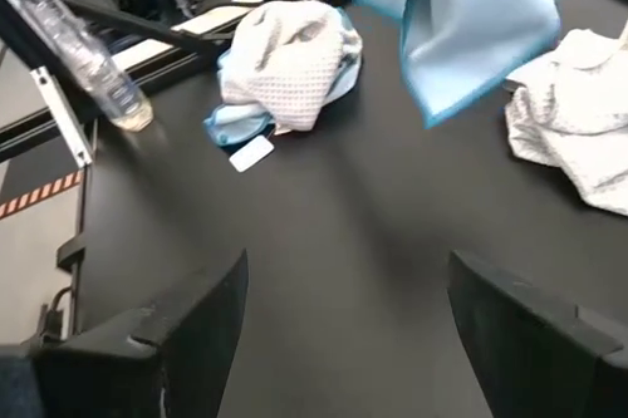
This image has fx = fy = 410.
[request] How far does the hand have to reach forward to get level with the small grey cloth at [603, 122]?
[reply] It's 0.243 metres.
[request] need to line the fingers up with the small grey cloth at [603, 122], which way, left or right?
[reply] From what I can see, right.
